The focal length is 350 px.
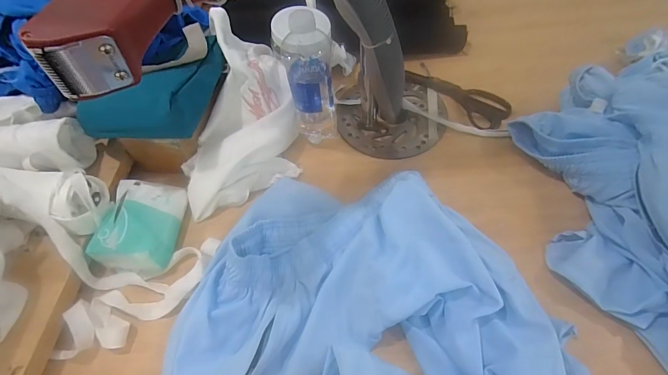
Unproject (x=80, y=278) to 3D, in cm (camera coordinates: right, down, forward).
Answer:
(-32.1, 11.5, 44.9)

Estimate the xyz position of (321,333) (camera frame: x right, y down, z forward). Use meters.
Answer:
(-0.014, 0.169, 0.410)

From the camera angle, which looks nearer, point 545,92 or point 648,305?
point 648,305

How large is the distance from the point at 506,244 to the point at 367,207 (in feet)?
0.633

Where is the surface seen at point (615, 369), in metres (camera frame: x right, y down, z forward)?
(0.308, 0.200, 0.388)

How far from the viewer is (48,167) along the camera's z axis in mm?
482

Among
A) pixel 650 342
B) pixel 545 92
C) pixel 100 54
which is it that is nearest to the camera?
pixel 100 54

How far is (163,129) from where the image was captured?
1.535ft

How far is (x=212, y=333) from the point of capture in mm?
404

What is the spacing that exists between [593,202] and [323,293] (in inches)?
14.96

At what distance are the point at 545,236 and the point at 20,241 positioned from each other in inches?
27.09

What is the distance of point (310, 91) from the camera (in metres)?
0.487

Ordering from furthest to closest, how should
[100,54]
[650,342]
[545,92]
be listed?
[545,92]
[650,342]
[100,54]

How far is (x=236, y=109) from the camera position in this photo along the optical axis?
1.741 ft

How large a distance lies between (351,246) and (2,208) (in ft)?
1.407

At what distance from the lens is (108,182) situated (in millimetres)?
511

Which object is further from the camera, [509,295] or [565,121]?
[565,121]

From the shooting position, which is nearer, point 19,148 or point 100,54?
point 100,54

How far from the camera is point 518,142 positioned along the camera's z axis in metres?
0.528

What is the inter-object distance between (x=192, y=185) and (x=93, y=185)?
127mm

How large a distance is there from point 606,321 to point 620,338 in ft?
0.067

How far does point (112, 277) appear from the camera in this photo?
0.481 m

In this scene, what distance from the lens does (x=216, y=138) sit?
0.533m
